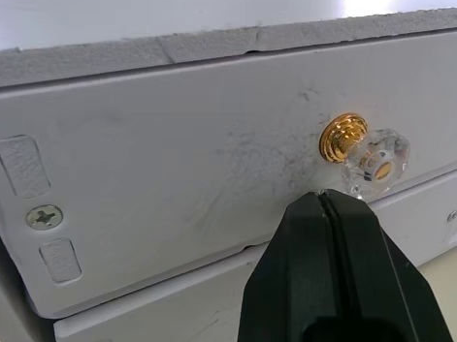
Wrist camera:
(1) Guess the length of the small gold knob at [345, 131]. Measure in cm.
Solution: 1.3 cm
